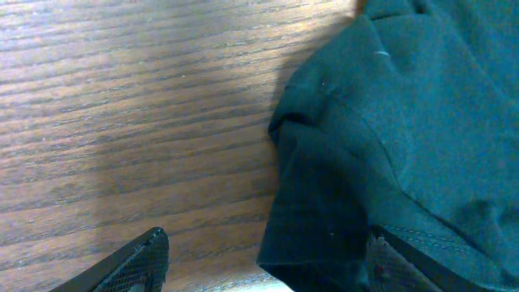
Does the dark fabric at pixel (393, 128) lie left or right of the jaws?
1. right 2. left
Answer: 1
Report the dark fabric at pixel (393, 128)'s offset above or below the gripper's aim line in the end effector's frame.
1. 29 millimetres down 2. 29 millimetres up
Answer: 2
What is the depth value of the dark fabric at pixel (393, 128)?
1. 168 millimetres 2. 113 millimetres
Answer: 2
